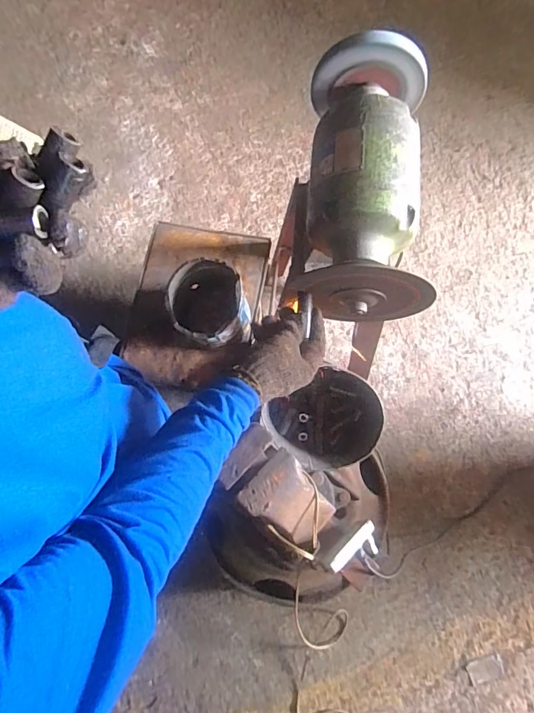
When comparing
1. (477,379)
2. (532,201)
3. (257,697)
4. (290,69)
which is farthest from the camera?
(290,69)

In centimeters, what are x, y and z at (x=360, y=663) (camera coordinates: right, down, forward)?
(27.4, 89.8, 131.2)

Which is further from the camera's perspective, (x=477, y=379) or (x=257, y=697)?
(x=477, y=379)

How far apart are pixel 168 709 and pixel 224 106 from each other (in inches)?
81.56

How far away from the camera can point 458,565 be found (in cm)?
135.4

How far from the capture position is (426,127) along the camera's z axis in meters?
1.743

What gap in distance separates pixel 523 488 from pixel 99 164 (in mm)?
1880

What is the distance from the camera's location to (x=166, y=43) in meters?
1.851

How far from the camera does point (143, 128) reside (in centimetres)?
173.4

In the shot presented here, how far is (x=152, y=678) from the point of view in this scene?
1.305 metres

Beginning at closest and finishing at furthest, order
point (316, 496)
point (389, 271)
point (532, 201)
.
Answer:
1. point (389, 271)
2. point (316, 496)
3. point (532, 201)

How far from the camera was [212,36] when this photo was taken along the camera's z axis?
6.170ft

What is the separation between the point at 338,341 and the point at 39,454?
4.072 ft

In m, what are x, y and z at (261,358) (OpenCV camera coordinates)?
(-0.006, 0.002, 0.546)

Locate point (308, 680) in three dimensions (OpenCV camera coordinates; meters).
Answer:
(0.121, 0.942, 1.301)

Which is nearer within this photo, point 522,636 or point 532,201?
point 522,636

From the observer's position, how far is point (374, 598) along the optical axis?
134.7cm

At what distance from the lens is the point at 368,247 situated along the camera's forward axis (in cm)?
61.6

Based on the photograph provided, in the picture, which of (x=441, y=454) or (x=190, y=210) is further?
(x=190, y=210)

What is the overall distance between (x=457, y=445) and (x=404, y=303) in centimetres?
99.5

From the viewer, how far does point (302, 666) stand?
1.298 m

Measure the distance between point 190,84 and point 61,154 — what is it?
70.82 inches

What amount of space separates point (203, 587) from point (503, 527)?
934mm
